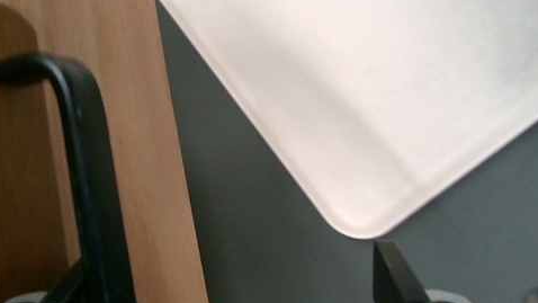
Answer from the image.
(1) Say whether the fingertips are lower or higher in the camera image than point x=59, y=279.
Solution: In the camera image, the fingertips appear higher than point x=59, y=279.
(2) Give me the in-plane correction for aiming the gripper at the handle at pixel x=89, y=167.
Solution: Shift it 4.0 cm left and 3.9 cm up.
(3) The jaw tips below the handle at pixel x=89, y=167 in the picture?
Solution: Yes.
